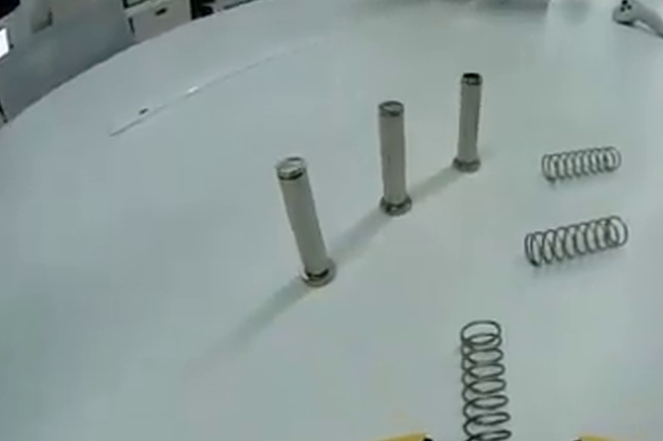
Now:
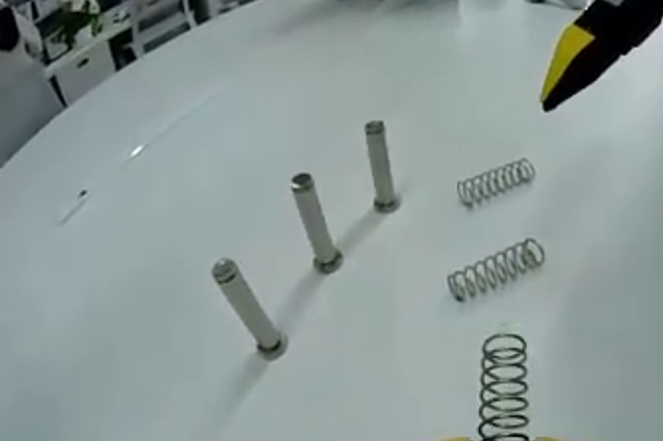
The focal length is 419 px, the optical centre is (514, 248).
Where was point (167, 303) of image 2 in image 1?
[211, 218]
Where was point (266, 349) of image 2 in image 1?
[312, 275]
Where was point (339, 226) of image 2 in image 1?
[413, 174]
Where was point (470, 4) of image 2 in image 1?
[558, 16]
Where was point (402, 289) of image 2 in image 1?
[473, 244]
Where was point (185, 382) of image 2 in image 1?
[210, 295]
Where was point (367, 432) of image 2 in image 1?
[408, 380]
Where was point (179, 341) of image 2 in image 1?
[214, 254]
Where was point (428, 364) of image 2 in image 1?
[490, 321]
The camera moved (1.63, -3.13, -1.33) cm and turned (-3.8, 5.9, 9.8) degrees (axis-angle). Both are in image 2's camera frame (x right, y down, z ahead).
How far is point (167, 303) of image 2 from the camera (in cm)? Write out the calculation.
Match in image 1: (211, 218)
Lens distortion: too large to triangulate
Depth by eye ≈ 18.9 cm
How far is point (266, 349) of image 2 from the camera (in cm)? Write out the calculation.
Match in image 1: (312, 275)
Lens distortion: too large to triangulate
Depth by eye ≈ 17.4 cm
